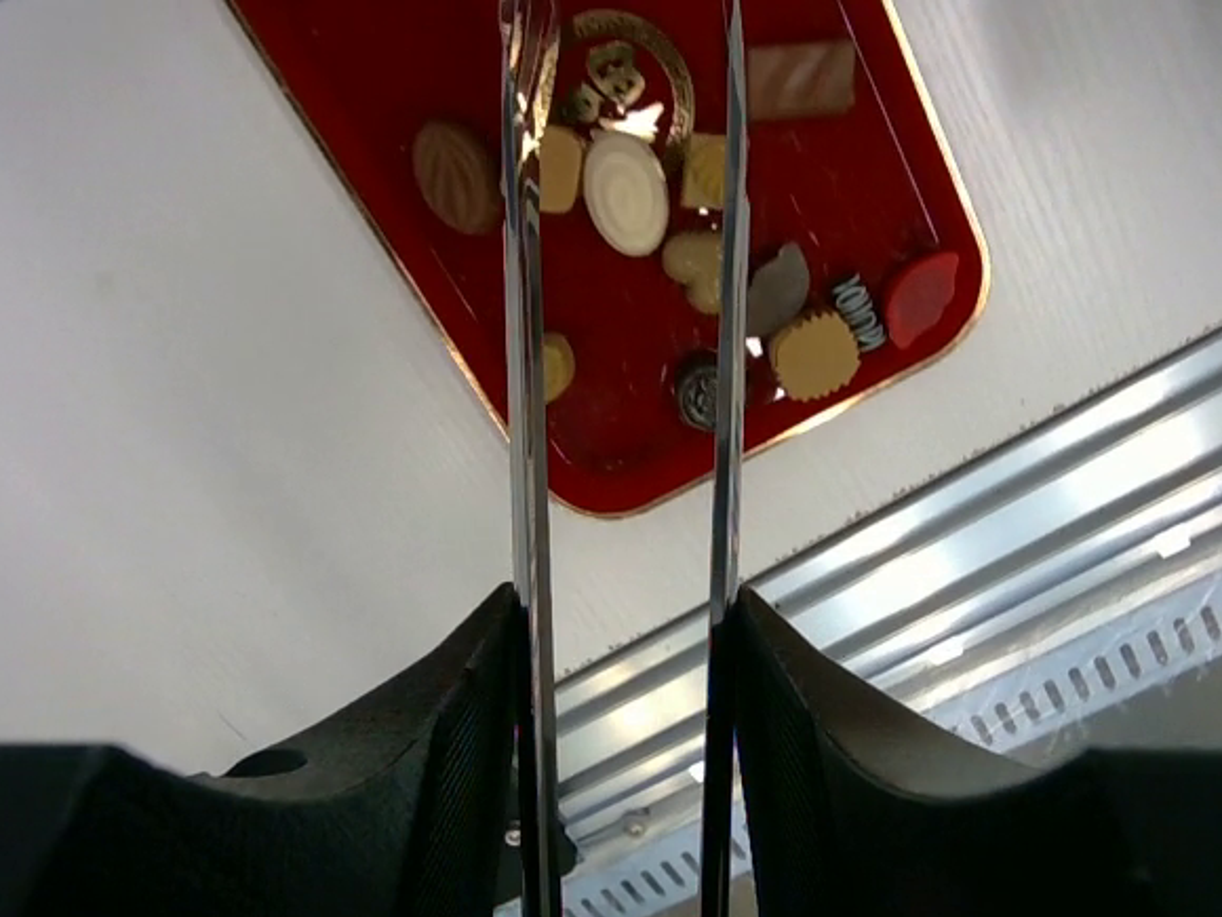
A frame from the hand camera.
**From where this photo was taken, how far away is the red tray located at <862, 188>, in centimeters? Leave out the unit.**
26.9

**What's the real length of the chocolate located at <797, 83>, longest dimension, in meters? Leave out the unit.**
0.031

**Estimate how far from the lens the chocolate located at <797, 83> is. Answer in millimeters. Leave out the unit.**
245

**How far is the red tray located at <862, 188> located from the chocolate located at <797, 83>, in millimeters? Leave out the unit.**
41

